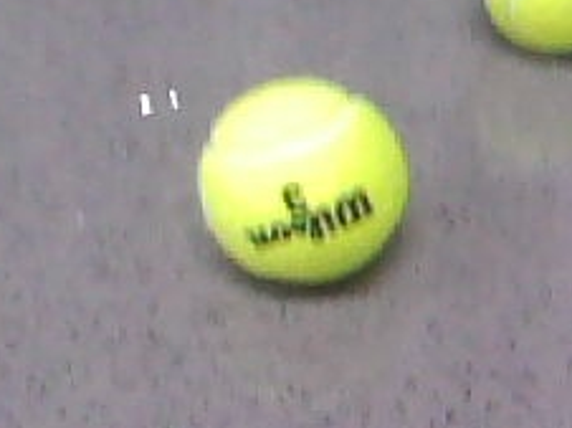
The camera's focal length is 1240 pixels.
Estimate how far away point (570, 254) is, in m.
0.443
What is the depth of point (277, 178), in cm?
38.2
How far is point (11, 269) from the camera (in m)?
0.420
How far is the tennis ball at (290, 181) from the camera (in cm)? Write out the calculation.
Real span ≈ 6.7 cm
Opposite edges: (198, 181), (408, 181)
Span in the image = 408 − 198 = 210 px
Depth = focal length × real span / span in the image = 1240 × 6.7 / 210 = 39.6 cm
